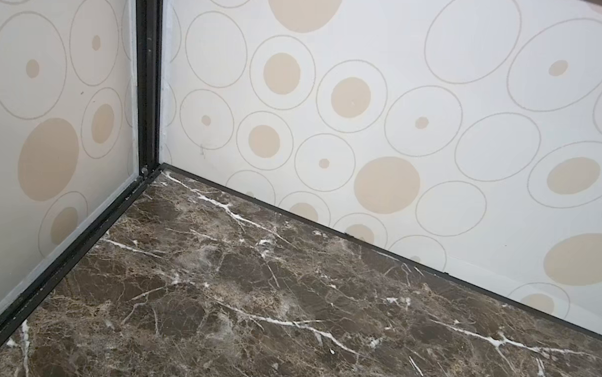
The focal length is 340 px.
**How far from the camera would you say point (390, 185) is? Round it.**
61 cm

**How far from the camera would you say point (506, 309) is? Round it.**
62 cm

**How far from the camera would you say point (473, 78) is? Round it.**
51 cm

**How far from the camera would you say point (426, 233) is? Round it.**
65 cm

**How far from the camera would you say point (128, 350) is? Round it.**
34 cm

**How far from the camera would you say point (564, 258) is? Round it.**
63 cm

